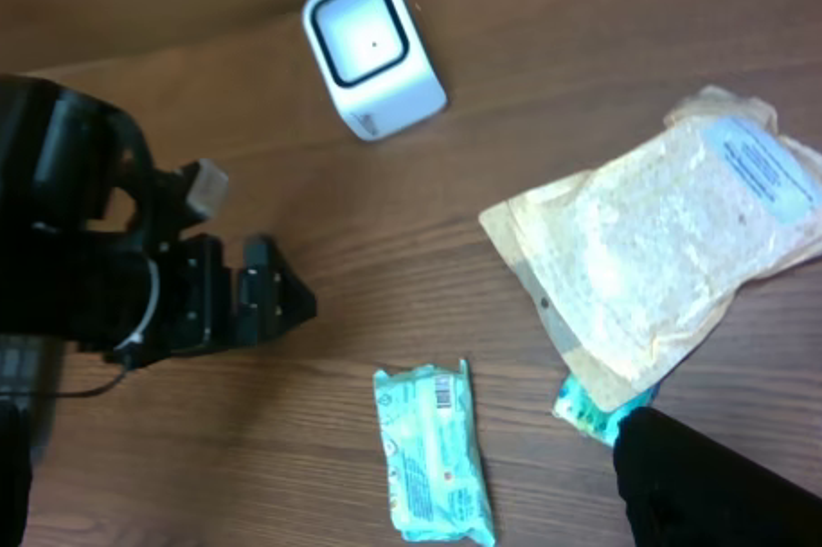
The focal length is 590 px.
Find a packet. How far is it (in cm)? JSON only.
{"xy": [437, 450], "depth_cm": 43.0}
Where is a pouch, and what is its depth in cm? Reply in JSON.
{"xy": [677, 251], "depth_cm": 37.5}
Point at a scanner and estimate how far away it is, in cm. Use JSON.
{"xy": [371, 53], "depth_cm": 49.3}
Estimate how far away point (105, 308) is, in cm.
31.1
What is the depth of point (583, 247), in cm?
39.6
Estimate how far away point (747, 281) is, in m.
0.370
